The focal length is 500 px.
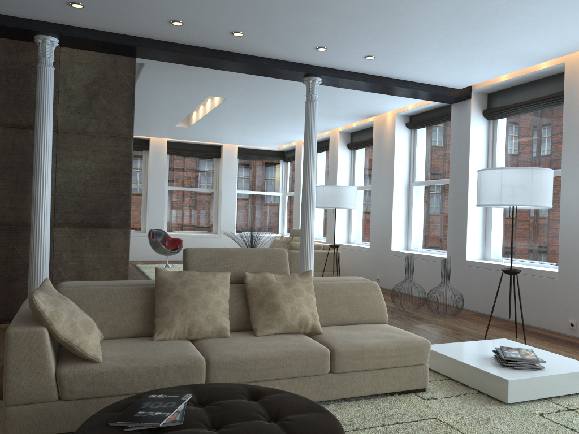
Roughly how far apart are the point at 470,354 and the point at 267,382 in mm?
1727

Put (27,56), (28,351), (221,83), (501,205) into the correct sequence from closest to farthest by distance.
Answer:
(28,351) < (501,205) < (27,56) < (221,83)

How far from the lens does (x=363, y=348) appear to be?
10.5 feet

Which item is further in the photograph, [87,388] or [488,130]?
[488,130]

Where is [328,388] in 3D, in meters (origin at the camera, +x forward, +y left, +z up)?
(3.12, -0.24, -1.07)

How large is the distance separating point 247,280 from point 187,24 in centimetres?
270

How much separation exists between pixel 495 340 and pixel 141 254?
9.54m

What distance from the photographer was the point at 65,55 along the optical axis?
5.31 m

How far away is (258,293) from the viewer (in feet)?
11.4

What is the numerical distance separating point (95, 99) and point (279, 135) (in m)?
6.11

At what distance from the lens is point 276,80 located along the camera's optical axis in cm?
667

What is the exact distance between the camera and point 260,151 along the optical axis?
44.6 ft

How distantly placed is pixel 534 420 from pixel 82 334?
2639 mm

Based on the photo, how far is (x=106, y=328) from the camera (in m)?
3.10

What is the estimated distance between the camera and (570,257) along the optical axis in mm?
5422

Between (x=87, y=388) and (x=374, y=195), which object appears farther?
(x=374, y=195)

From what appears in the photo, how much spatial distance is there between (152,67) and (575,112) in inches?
194

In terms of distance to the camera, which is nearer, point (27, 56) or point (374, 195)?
point (27, 56)

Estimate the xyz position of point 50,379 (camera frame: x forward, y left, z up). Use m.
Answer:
(2.51, 1.20, -0.82)

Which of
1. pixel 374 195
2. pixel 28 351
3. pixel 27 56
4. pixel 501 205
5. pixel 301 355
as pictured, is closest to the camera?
pixel 28 351

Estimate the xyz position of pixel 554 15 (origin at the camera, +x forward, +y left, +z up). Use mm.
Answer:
(4322, -2283, 1738)

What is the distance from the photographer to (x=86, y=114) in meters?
5.39

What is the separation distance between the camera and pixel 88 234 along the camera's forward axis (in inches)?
213
